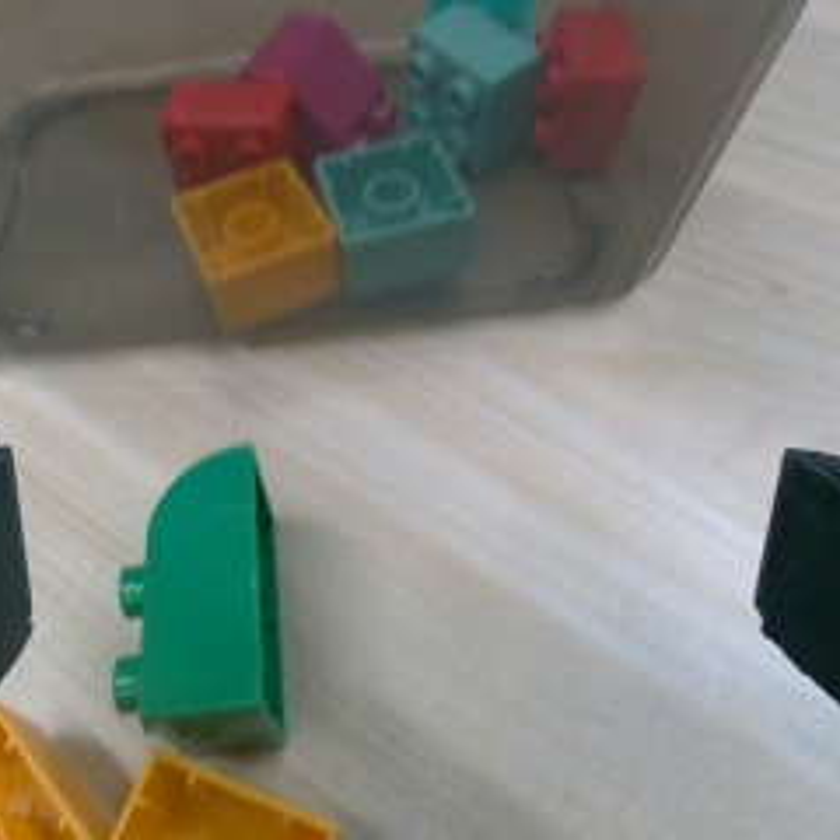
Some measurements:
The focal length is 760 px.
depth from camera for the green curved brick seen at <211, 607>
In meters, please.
0.124 meters
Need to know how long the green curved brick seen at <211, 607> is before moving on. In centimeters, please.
4.7 centimeters
